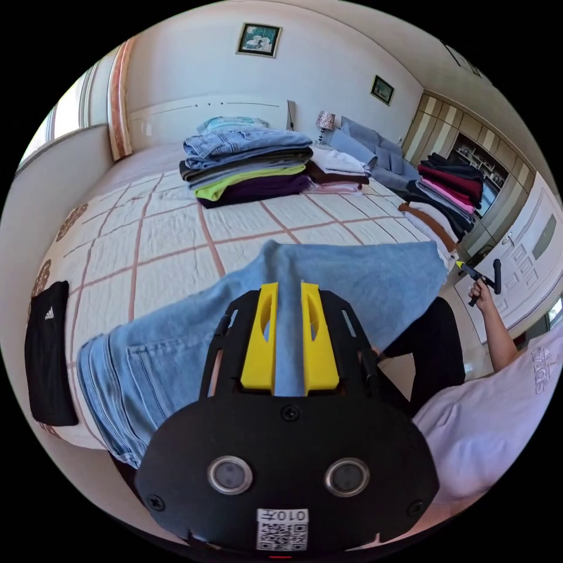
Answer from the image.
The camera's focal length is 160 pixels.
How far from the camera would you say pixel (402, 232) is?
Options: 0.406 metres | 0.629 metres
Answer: 0.629 metres
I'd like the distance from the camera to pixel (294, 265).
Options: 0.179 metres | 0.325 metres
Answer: 0.325 metres
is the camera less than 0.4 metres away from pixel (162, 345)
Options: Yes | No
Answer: Yes
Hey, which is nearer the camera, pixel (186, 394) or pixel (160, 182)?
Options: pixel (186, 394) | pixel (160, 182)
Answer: pixel (186, 394)
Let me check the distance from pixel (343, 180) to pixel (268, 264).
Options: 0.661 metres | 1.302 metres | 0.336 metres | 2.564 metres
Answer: 0.661 metres
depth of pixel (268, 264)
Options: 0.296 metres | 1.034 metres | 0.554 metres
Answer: 0.296 metres
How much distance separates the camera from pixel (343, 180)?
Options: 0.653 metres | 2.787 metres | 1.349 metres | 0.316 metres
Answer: 0.653 metres
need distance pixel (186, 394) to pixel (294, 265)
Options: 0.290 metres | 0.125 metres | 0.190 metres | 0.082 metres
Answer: 0.290 metres
